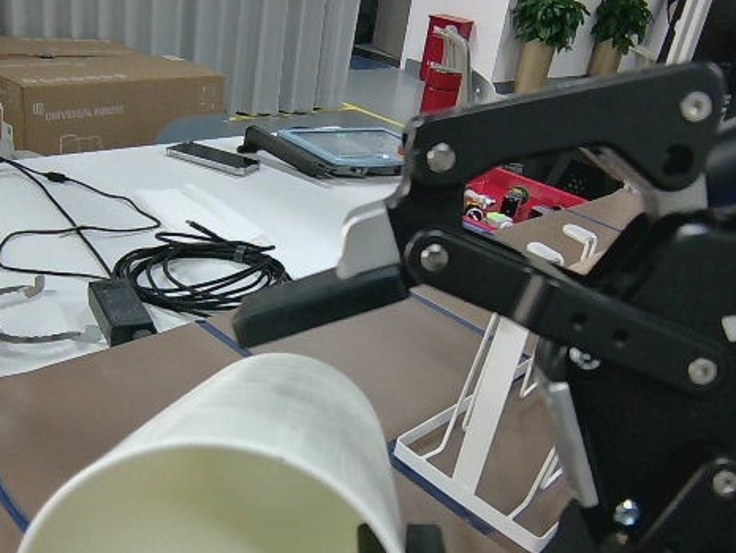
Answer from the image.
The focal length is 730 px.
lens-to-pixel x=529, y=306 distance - 145mm
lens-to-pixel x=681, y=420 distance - 153mm
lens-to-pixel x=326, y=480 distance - 135mm
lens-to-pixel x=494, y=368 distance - 480mm
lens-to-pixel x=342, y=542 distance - 204mm
